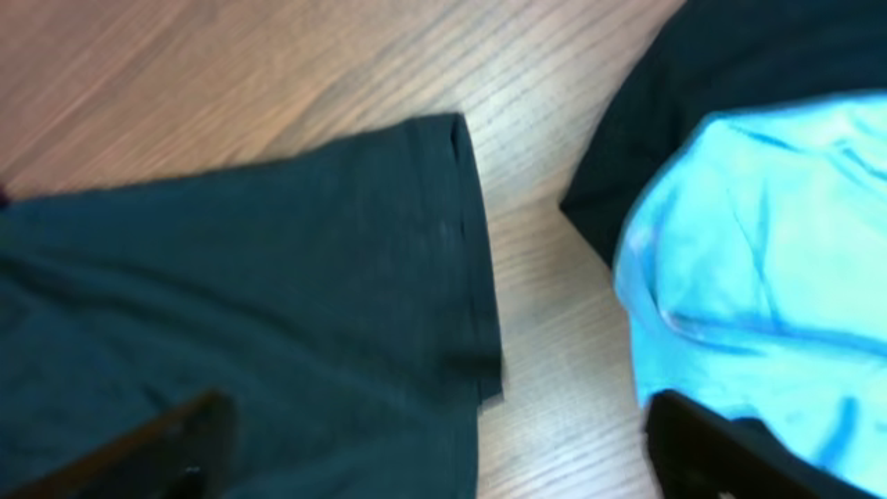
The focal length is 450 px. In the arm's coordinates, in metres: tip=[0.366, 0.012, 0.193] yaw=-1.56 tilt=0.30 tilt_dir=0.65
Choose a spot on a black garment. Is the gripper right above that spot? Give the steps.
Black garment: at (279, 282)
Spot straight below the gripper: (498, 245)
Offset right in the image ≈ -0.156 m
Offset up in the image ≈ -0.034 m
Image right, in the arm's axes = (cos(yaw), sin(yaw)) = (cos(-1.56), sin(-1.56)) = (0.011, -1.000)
Image up, in the arm's axes = (-sin(yaw), cos(yaw)) = (1.000, 0.011)
Move = offset right · image right + offset up · image up = -0.156 · (0.011, -1.000) + (-0.034) · (1.000, 0.011) = (-0.036, 0.156) m
Goal = tip + move = (0.366, 0.012) + (-0.036, 0.156) = (0.330, 0.168) m
Distance to move = √((-0.036)² + 0.156²) = 0.160 m
Lined up (within 0.02 m)? 0.160 ≥ 0.02, so no
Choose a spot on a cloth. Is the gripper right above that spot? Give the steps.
Cloth: at (753, 270)
Spot straight below the gripper: (498, 245)
Offset right in the image ≈ 0.142 m
Offset up in the image ≈ -0.006 m
Image right, in the arm's axes = (cos(yaw), sin(yaw)) = (cos(-1.56), sin(-1.56)) = (0.011, -1.000)
Image up, in the arm's axes = (-sin(yaw), cos(yaw)) = (1.000, 0.011)
Move = offset right · image right + offset up · image up = 0.142 · (0.011, -1.000) + (-0.006) · (1.000, 0.011) = (-0.004, -0.142) m
Goal = tip + move = (0.366, 0.012) + (-0.004, -0.142) = (0.362, -0.130) m
Distance to move = √((-0.004)² + (-0.142)²) = 0.142 m
Lined up (within 0.02 m)? 0.142 ≥ 0.02, so no
